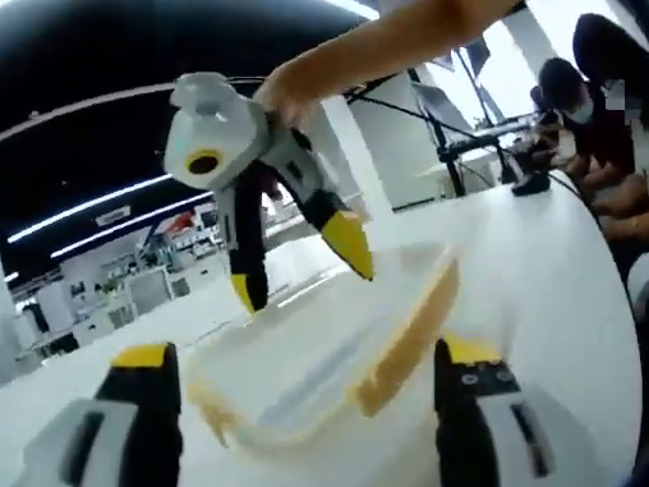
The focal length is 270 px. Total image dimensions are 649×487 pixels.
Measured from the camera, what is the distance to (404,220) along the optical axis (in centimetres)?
72.5

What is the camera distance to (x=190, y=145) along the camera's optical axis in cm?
16.2

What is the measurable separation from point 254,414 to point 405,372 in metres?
0.149

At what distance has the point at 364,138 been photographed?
5.062 meters

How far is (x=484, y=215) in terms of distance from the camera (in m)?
0.449

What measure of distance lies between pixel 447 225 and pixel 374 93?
5.019 m

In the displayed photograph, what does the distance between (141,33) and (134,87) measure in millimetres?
727

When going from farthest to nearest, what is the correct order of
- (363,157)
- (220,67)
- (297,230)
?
(363,157)
(297,230)
(220,67)

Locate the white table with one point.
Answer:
(553, 260)

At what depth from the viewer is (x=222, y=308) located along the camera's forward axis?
0.577 meters

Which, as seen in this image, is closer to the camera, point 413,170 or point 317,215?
point 317,215

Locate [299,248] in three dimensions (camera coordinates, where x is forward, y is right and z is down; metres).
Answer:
(0.992, -0.092, 0.019)

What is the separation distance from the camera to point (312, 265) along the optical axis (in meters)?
0.660

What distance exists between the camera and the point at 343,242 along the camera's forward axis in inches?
6.89

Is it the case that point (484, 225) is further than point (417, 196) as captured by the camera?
No

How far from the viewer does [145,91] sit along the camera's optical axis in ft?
6.375

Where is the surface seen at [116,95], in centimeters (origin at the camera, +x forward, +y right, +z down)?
(172.9, -201.1, -141.0)

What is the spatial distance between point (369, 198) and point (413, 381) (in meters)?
4.376
